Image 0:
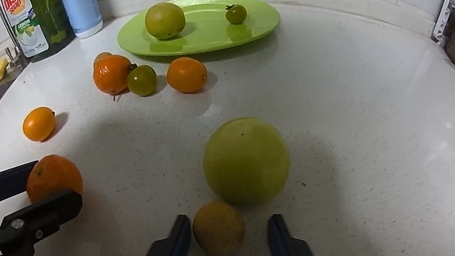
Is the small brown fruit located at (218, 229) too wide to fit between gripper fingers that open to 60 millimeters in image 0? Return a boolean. False
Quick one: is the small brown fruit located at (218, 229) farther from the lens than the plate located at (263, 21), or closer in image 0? closer
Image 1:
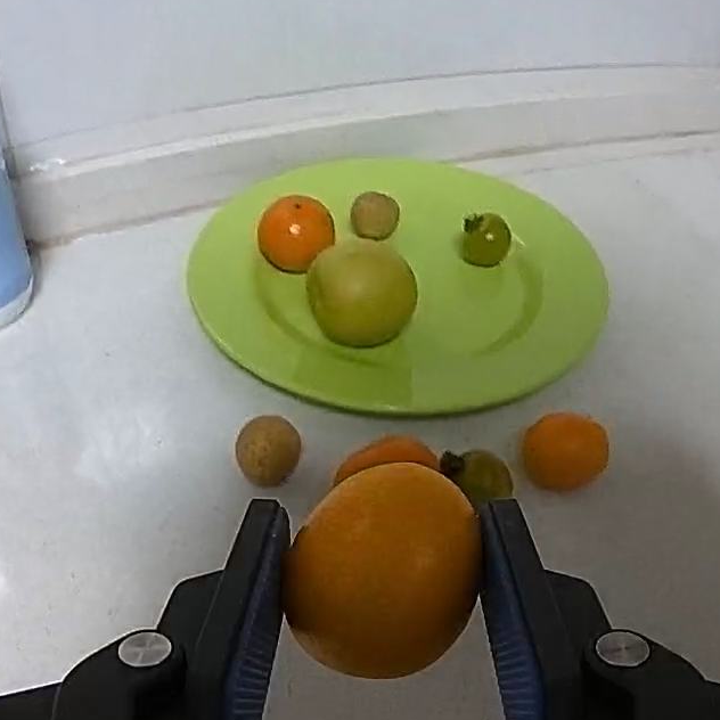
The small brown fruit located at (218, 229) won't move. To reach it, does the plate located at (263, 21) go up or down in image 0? down
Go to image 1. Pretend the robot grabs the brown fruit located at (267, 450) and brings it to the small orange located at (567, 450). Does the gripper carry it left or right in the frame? right
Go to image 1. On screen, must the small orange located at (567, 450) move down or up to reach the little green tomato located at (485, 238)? up
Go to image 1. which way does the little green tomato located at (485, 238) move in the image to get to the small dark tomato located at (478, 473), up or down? down
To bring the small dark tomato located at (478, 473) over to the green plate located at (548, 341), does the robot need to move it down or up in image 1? up
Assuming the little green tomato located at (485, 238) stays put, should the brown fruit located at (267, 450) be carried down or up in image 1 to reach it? up
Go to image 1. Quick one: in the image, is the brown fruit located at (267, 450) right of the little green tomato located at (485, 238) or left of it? left
